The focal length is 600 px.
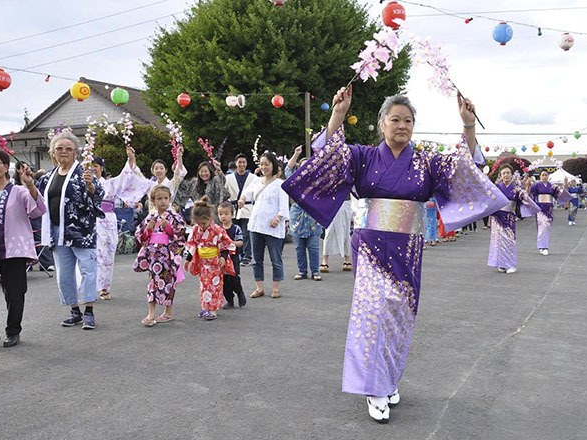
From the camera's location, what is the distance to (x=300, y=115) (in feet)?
70.4

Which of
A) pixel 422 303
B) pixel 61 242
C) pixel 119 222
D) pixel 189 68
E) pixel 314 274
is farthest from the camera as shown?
pixel 189 68

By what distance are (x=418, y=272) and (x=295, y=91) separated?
17.3 meters

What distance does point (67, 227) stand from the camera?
18.2 feet

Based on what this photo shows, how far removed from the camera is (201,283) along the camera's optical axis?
611 cm

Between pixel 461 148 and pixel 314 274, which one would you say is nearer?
pixel 461 148

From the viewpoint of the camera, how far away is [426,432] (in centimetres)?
317

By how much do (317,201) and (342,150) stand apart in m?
0.36

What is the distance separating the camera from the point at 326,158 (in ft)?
11.9

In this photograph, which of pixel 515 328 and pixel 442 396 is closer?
pixel 442 396

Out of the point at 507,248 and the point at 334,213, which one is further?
the point at 507,248

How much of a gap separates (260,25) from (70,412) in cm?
1811

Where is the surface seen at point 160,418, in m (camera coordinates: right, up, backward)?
(-0.75, -1.11, -3.35)

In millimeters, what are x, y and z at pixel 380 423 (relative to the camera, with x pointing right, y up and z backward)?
(477, -1116, -3291)

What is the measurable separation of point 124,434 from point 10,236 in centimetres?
259

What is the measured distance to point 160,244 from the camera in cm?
591

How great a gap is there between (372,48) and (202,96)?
17.0 metres

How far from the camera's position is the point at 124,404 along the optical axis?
11.7ft

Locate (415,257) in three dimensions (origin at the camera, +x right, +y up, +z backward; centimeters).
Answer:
(72, -22, -356)

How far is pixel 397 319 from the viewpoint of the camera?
3.50 m

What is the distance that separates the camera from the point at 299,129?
2121cm

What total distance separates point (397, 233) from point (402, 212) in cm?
13

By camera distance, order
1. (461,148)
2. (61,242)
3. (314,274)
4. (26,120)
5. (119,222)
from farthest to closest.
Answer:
(26,120) > (119,222) > (314,274) > (61,242) > (461,148)
